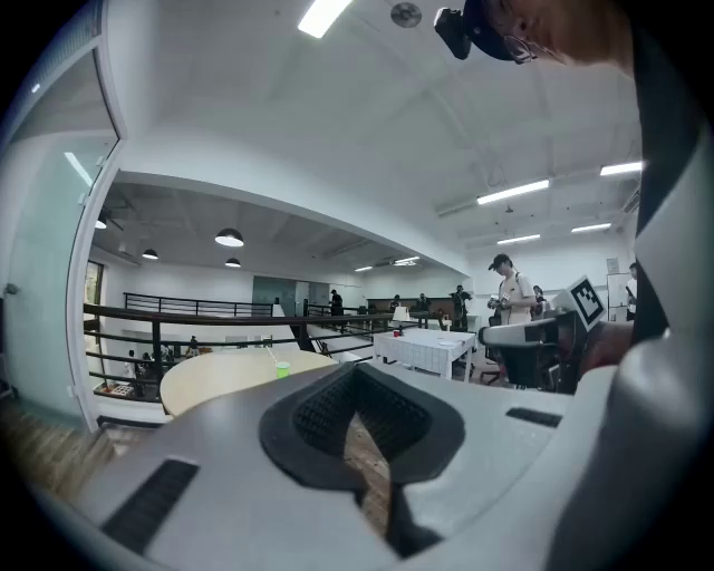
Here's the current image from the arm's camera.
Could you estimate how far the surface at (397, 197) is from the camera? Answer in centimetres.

305.3

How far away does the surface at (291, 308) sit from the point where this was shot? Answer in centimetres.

725.4

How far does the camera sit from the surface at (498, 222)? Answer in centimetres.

414.6

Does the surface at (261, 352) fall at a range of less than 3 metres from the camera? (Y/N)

Y.

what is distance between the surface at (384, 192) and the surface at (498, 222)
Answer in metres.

4.107

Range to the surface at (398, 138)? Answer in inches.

84.8

